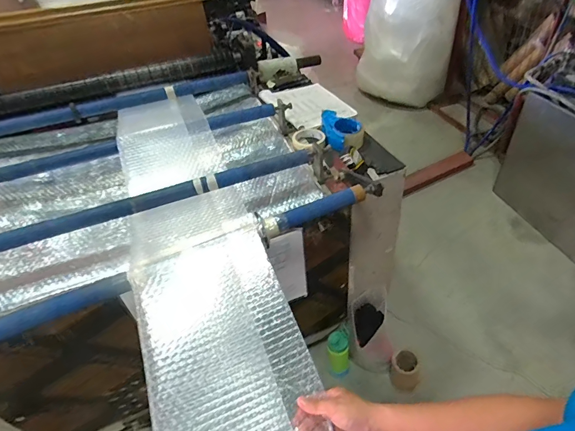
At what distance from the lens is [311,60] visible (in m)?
1.48

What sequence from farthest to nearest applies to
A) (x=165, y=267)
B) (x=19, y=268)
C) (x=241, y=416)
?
(x=19, y=268), (x=165, y=267), (x=241, y=416)

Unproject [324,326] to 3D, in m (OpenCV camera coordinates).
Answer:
(0.130, 0.388, 1.298)

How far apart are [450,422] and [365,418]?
0.347 ft

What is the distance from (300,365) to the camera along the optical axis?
56.0 cm

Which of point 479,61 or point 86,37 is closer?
point 86,37

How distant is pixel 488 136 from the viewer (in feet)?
7.27

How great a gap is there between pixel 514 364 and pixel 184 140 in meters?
1.47

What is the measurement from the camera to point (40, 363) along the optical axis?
0.93 m

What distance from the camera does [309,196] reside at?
0.91 meters

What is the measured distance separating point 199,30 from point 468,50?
1.77 meters

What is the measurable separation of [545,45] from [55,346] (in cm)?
272.8

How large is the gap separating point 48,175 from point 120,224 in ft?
1.10

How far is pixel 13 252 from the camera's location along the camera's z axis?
0.87 m

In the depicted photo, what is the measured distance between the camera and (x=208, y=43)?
1.41m

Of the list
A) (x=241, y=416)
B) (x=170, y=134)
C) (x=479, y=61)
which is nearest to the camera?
(x=241, y=416)

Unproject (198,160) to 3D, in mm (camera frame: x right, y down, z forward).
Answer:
(-217, -136, 951)

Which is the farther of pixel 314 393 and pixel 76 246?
pixel 76 246

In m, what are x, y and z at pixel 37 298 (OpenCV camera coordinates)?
(-0.491, 0.164, 0.789)

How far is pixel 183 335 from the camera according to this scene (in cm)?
59.3

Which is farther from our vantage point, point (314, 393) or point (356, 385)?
point (356, 385)

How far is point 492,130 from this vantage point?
2.14 m

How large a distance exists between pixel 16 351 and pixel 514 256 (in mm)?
1939
